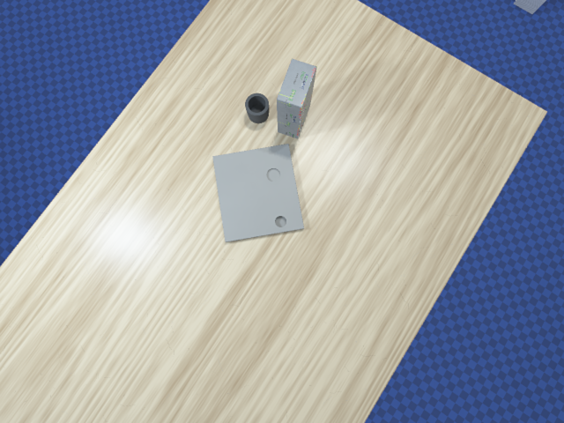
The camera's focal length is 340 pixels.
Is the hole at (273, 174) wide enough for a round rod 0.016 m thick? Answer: Yes.
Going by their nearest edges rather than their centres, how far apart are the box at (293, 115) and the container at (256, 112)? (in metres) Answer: 0.024 m.
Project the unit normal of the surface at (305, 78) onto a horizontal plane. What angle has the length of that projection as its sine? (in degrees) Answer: 0 deg.
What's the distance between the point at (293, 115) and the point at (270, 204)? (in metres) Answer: 0.147 m.
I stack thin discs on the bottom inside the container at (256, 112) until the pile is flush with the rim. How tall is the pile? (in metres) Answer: 0.031 m.
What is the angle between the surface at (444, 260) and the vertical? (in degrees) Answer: 90 deg.
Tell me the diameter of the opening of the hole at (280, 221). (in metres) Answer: 0.019 m.
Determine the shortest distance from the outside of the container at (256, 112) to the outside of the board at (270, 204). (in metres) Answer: 0.047 m.
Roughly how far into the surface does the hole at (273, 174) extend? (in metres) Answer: 0.003 m.
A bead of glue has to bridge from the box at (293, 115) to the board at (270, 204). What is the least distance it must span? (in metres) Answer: 0.016 m.
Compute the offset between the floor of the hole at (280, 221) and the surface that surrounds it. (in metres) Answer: 0.008 m.
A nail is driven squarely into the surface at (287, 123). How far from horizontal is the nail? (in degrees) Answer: 0 deg.
